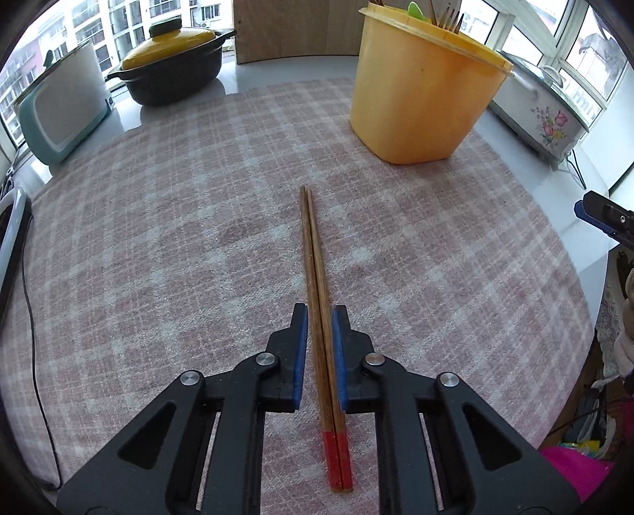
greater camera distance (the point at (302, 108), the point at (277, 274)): point at (302, 108)
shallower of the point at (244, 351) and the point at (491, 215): point at (244, 351)
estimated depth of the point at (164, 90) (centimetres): 22.4
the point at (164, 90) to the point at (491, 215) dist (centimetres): 42.7
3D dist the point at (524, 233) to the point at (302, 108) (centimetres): 30.2
